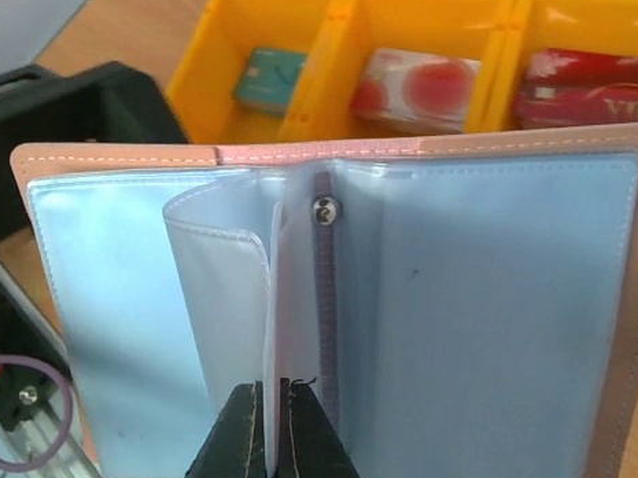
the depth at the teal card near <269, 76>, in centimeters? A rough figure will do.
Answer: 47 centimeters.
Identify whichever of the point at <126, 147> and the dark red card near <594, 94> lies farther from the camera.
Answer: The dark red card near <594, 94>.
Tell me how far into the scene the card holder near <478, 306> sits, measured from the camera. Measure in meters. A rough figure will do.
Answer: 0.12 meters.
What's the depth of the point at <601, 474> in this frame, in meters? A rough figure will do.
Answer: 0.15 meters.
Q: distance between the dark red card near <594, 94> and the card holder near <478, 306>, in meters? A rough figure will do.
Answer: 0.31 meters.
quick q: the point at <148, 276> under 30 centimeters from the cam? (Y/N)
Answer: Y.
